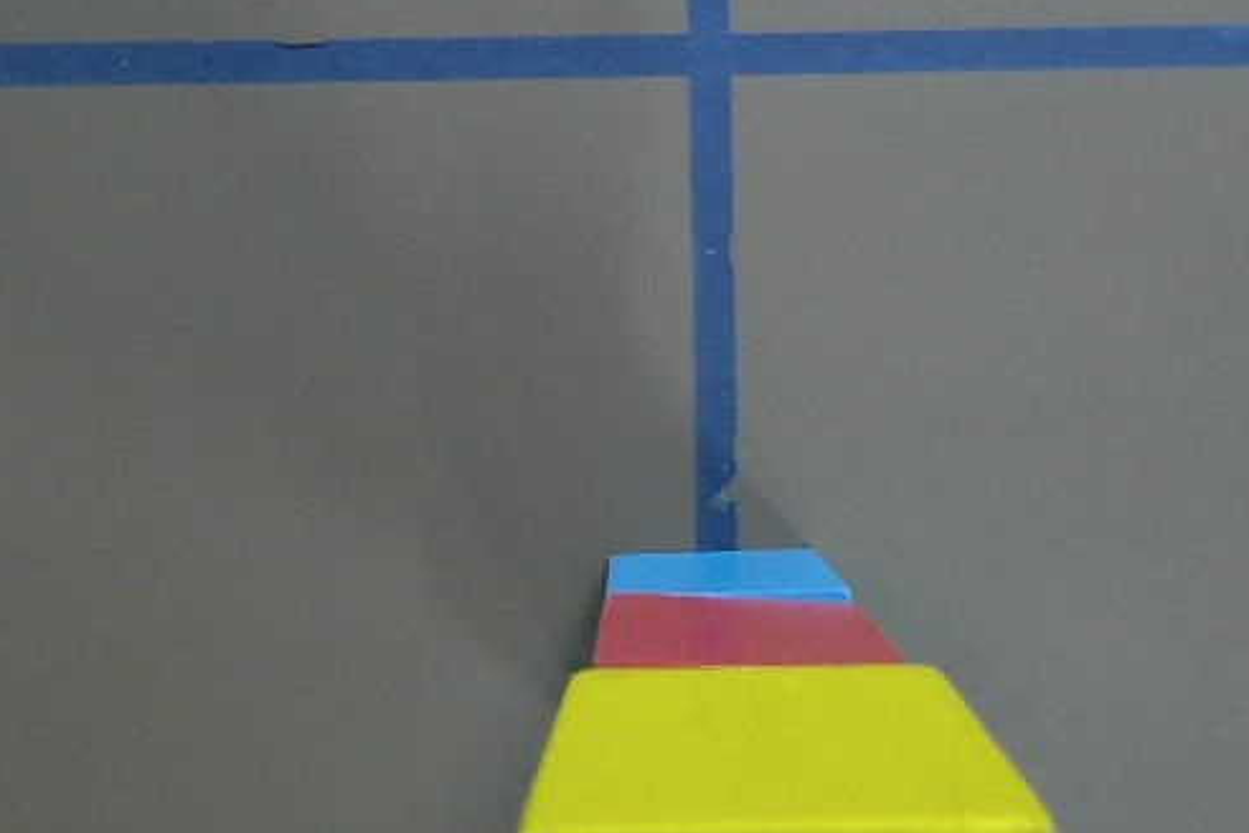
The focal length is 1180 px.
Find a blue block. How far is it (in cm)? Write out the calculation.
Pixel: (795, 575)
Opposite edges: (610, 575), (836, 575)
Size in the image = 836 - 610 = 226 px
Physical size ~ 4.9 cm
Depth = focal length * physical size / size in the image = 1180 * 4.9 / 226 = 25.6 cm
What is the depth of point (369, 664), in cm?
27.6
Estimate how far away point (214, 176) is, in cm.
27.6
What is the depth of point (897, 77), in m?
0.280
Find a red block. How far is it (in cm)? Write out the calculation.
Pixel: (648, 628)
Opposite edges: (600, 631), (879, 631)
Size in the image = 879 - 600 = 279 px
Physical size ~ 4.9 cm
Depth = focal length * physical size / size in the image = 1180 * 4.9 / 279 = 20.7 cm
